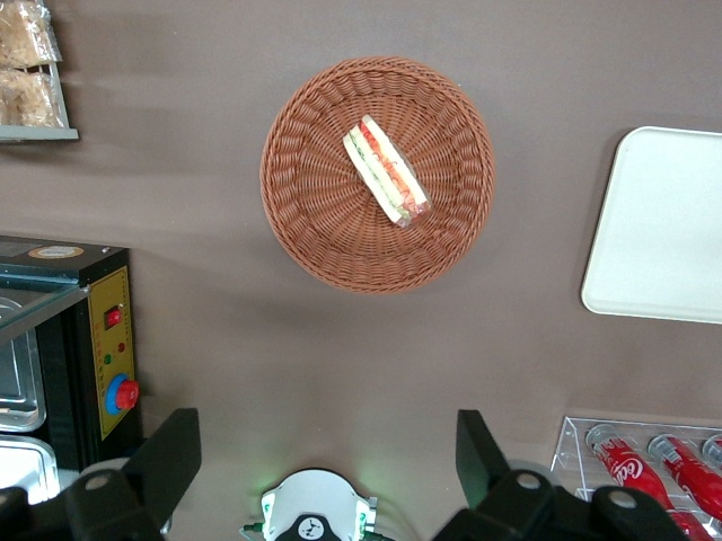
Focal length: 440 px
### Estimate the distance between the camera and the surface at x=292, y=60. Roughly is fine.
I'd say 22 inches.

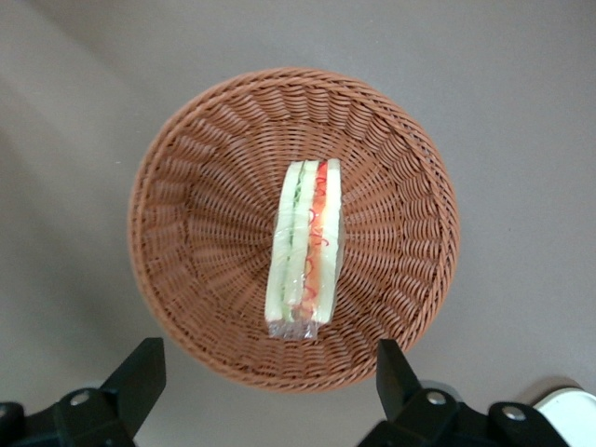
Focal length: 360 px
### Estimate the distance between the camera and the surface at x=124, y=383. Roughly is fine.
I'd say 4 inches.

